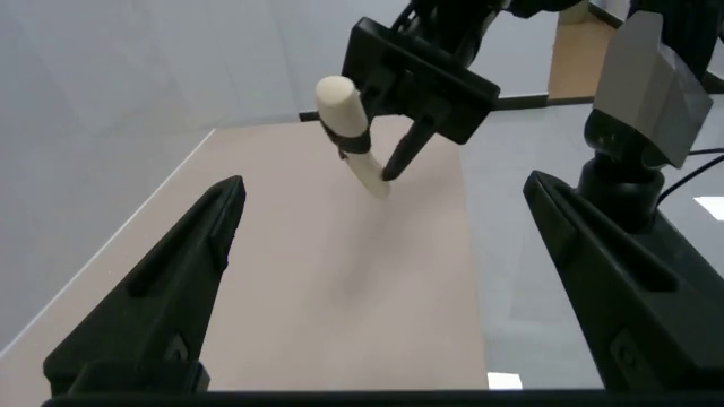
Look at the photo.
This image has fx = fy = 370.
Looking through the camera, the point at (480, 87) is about 25.5 cm away.
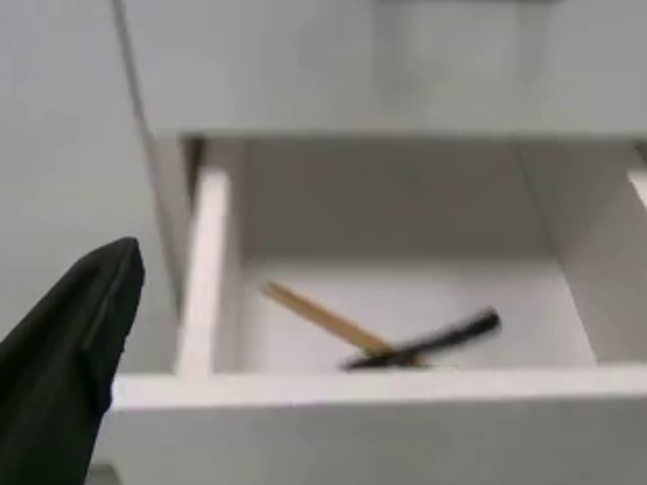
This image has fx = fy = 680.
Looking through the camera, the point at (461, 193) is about 63.9 cm away.
